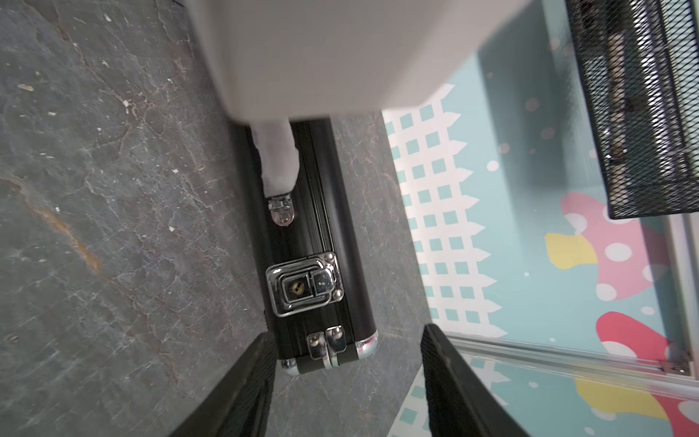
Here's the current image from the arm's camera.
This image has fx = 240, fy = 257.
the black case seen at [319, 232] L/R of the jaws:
Left.
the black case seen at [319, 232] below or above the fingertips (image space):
Above.
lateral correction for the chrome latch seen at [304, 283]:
Left.
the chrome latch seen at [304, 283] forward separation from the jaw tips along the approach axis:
5 centimetres.
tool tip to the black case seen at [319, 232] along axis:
6 centimetres.
